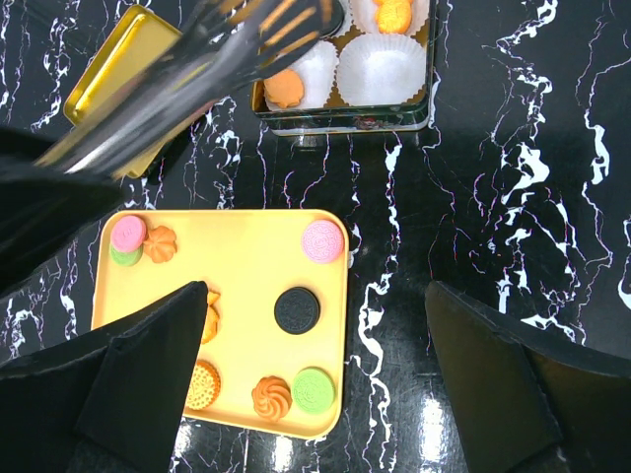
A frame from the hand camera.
Relative to the gripper, is the black cookie at (297, 309) on the right?
Answer:
No.
Hey, the gripper's getting a bit close to the orange cookie at (161, 248) — which way should it scoot sideways to line up?
Answer:
Left.
Which side of the frame should the tray at (246, 251) be slid toward to align with the gripper?
Answer:
Right.
Would the gripper fingertips undershoot the orange cookie at (161, 248) given a forward move of 0.4 meters?
Answer:
No.
